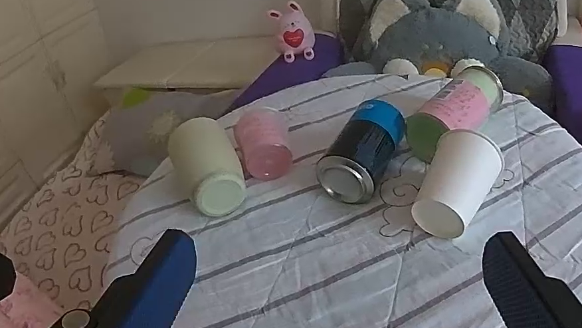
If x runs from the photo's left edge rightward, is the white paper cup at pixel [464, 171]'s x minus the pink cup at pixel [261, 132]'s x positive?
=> yes
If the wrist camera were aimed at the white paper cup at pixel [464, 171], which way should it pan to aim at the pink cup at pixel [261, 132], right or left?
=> left
